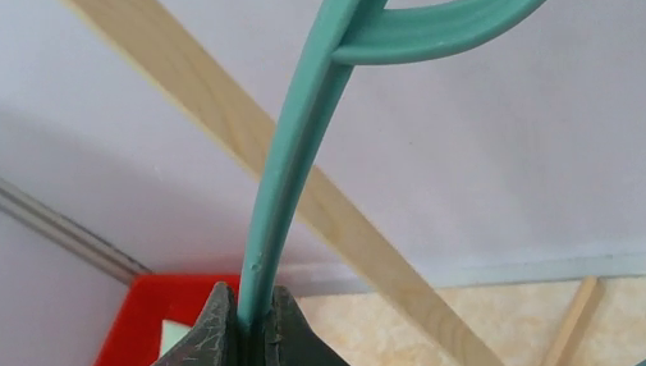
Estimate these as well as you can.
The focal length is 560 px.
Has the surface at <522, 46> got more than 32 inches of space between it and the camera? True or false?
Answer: false
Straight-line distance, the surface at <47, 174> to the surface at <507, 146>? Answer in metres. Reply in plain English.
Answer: The straight-line distance between the surface at <47, 174> and the surface at <507, 146> is 0.556 metres.
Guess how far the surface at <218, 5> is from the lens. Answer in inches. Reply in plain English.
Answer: The camera is separated from the surface at <218, 5> by 16.5 inches.
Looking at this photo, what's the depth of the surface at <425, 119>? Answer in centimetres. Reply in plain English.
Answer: The camera is separated from the surface at <425, 119> by 47.4 centimetres.
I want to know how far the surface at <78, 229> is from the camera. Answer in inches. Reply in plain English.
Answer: From where the picture was taken, the surface at <78, 229> is about 31.7 inches away.
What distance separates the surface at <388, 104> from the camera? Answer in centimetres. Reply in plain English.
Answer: The surface at <388, 104> appears at a camera distance of 46.7 centimetres.
